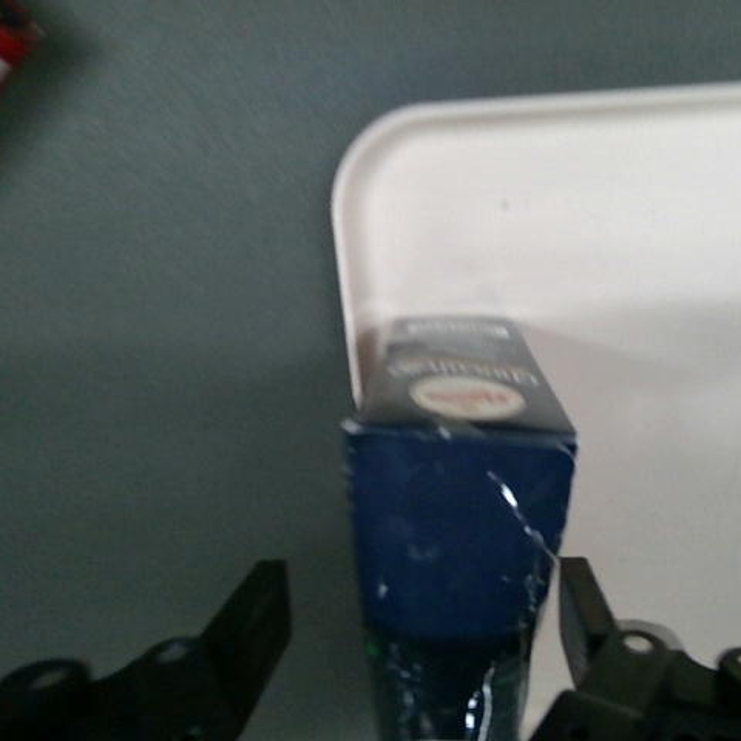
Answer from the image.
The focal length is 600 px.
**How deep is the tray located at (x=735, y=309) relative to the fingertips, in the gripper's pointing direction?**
around 5.2 cm

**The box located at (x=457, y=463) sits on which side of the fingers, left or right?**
right

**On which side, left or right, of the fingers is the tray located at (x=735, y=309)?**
right

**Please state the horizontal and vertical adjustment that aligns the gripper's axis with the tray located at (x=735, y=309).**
10.6 cm right; 6.8 cm up

